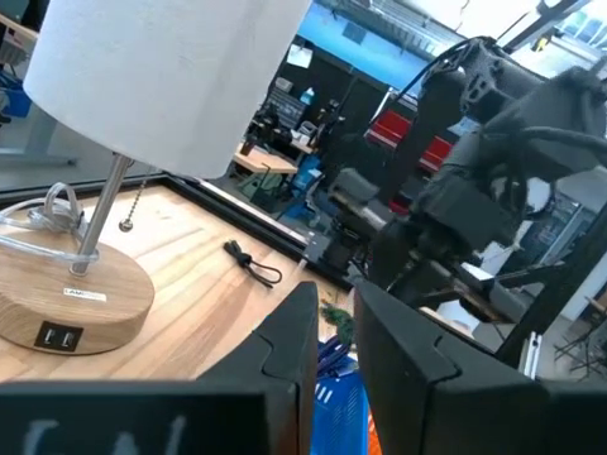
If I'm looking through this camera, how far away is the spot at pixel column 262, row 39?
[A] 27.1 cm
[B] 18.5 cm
A
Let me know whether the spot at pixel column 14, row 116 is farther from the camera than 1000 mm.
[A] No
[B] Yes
B
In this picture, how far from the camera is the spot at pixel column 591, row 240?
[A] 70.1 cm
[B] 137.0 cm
A
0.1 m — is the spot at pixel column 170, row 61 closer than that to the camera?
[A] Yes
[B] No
B
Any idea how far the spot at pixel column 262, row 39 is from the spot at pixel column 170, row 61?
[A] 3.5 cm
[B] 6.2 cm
B
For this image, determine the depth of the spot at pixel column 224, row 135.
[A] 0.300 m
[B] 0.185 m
A
